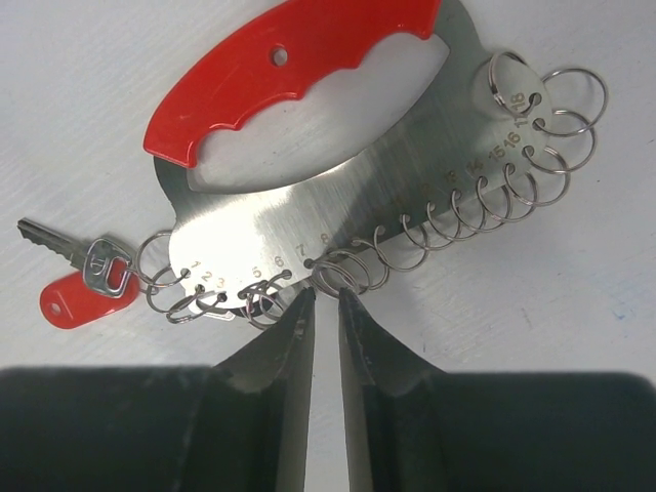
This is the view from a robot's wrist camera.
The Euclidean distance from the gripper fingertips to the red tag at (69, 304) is 11.5 cm.
